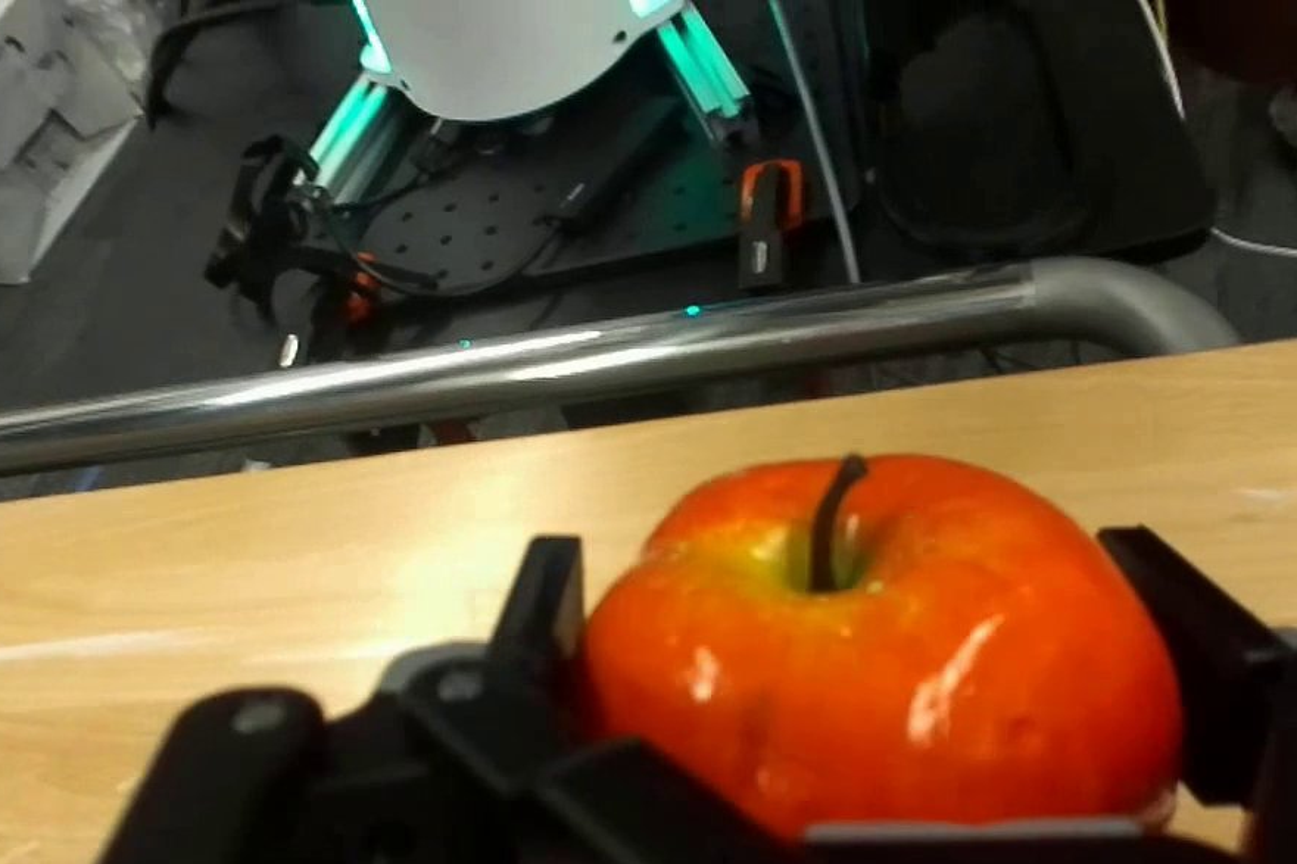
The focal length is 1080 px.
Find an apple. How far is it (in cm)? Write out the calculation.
Position in the image: (900, 664)
Opposite edges: (587, 660), (1155, 626)
Apparent size = sqrt((1155 - 587)^2 + (660 - 626)^2) = 569 px
Physical size ≈ 7.0 cm
Distance from the camera = focal length * physical size / apparent size = 1080 * 7.0 / 569 = 13.3 cm
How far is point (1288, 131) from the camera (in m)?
1.423
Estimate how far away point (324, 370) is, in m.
0.405
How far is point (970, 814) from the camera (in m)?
0.117
